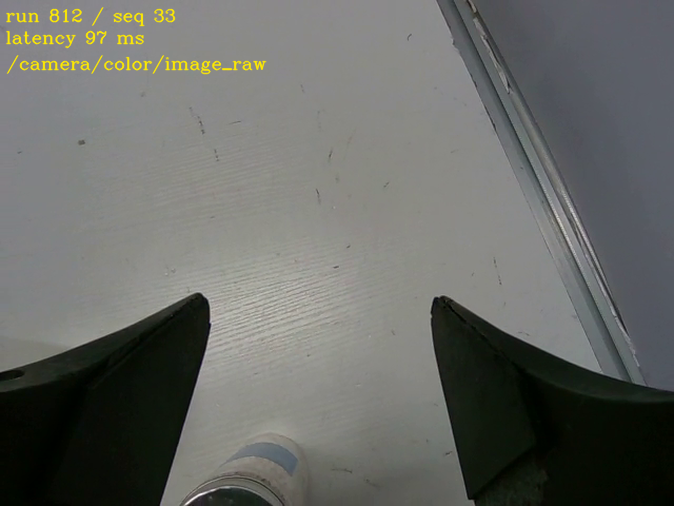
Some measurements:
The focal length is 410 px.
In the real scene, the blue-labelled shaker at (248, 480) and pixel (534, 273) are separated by 29 cm, point to point.
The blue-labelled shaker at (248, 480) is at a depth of 19 cm.
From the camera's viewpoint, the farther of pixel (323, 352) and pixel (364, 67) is pixel (364, 67).
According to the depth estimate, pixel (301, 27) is 43 cm from the camera.
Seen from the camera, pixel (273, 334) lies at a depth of 34 cm.
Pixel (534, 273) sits 37 cm from the camera.
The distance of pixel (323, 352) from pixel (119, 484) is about 26 cm.
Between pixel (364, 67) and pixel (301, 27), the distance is 8 cm.
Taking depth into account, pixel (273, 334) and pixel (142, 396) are 25 cm apart.
